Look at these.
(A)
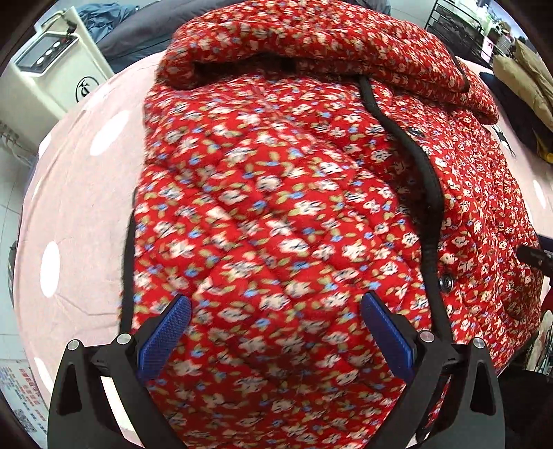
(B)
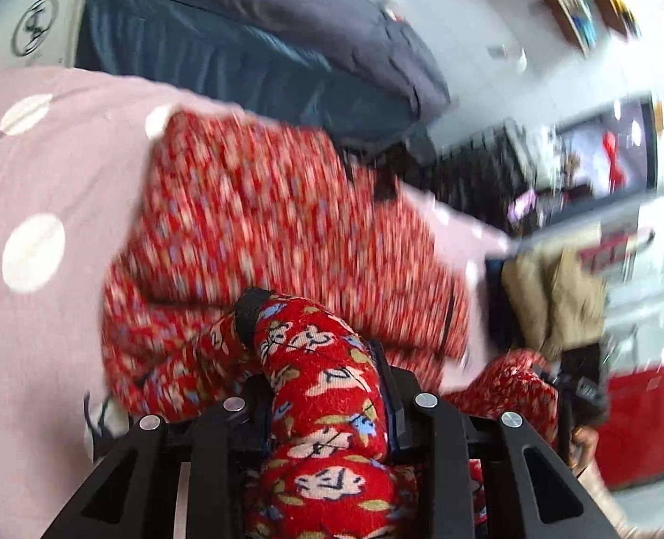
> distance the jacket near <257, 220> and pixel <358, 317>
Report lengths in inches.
~5.2 in
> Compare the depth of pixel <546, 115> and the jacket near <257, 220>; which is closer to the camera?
the jacket near <257, 220>
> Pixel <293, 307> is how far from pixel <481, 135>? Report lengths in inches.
~66.7 in
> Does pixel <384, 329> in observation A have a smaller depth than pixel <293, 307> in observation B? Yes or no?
yes
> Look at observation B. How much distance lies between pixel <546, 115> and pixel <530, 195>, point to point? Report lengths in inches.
~24.0 in
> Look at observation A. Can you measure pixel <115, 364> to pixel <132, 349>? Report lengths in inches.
~0.5 in
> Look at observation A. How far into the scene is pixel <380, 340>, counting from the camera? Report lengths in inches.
~3.1 in
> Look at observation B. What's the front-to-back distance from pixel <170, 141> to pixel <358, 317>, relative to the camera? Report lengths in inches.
~2.6 in
